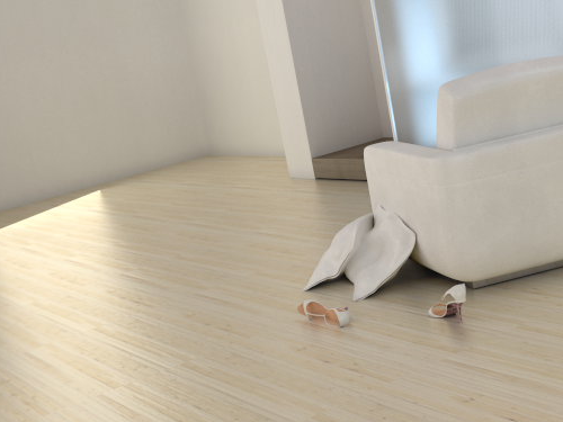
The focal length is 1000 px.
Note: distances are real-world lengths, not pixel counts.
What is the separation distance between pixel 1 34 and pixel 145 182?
6.33ft

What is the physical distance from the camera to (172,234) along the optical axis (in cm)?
654

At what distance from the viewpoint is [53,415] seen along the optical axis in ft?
11.7

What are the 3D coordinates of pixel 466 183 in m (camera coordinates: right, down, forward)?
(0.72, -0.10, 3.92)

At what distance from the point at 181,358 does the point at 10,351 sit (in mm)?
1015

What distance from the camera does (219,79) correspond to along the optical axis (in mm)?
9896

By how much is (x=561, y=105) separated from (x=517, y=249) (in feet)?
2.00

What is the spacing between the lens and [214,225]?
6566 millimetres

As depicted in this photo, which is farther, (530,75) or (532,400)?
(530,75)

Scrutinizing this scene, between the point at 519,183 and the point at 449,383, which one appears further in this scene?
the point at 519,183

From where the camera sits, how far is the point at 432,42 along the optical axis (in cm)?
621

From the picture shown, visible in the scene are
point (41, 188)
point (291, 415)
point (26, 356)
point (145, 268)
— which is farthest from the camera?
point (41, 188)

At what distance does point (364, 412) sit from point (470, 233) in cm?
114

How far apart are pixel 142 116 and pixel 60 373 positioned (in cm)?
629

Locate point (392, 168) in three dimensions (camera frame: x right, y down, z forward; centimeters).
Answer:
(48, -18, 437)

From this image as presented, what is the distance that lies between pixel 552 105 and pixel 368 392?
1.54 m

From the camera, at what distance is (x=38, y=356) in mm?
4345

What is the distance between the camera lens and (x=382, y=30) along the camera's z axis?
6.58m

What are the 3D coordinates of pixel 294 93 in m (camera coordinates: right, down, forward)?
(0.09, -0.88, 7.56)

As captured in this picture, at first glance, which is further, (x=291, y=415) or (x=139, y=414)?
(x=139, y=414)

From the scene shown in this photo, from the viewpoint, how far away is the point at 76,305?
16.8 feet

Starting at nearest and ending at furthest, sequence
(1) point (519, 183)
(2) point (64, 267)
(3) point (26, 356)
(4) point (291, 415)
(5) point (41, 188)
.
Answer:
(4) point (291, 415)
(1) point (519, 183)
(3) point (26, 356)
(2) point (64, 267)
(5) point (41, 188)

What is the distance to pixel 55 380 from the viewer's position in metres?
3.95
